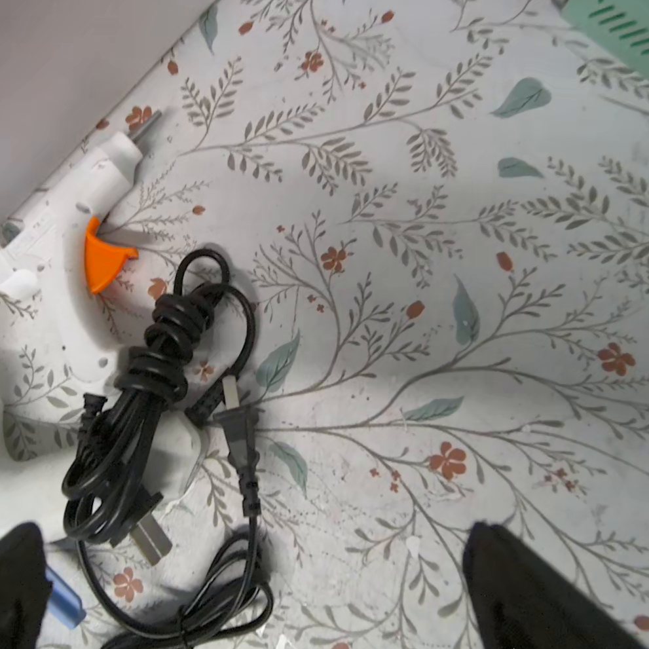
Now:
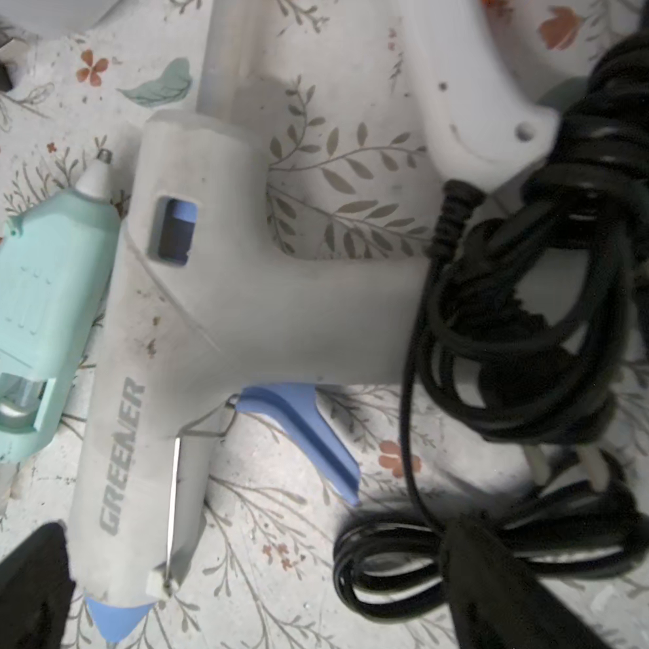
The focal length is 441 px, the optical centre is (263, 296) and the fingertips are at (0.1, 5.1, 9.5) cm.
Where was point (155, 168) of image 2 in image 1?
out of view
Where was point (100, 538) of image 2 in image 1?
out of view
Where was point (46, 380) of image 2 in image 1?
out of view
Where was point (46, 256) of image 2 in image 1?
out of view
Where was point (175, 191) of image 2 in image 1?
out of view
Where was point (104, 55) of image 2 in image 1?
out of view
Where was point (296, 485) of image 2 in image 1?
[62, 636]
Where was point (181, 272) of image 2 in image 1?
out of view
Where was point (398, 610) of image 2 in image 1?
out of view
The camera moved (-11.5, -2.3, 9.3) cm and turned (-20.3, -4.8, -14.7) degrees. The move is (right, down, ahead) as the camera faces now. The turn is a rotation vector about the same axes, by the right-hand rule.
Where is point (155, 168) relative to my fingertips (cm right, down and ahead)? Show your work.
Match in image 1: out of view, so can't triangulate
Estimated depth ≈ 12.4 cm
Right of the camera ≈ -3.0 cm
Down from the camera ≈ -3.3 cm
From the fingertips = (right, down, depth) − fingertips = (-3.0, -3.3, 12.4) − (0.1, 5.1, 9.5) = (-3.1, -8.4, 2.9) cm
Between the fingers? no
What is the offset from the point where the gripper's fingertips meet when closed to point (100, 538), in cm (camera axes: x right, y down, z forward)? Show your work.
Match in image 1: out of view, so can't triangulate
Estimated depth ≈ 13.1 cm
Right of the camera ≈ -4.8 cm
Down from the camera ≈ 6.7 cm
From the fingertips = (right, down, depth) − fingertips = (-4.8, 6.7, 13.1) − (0.1, 5.1, 9.5) = (-4.9, 1.6, 3.6) cm
Between the fingers? no
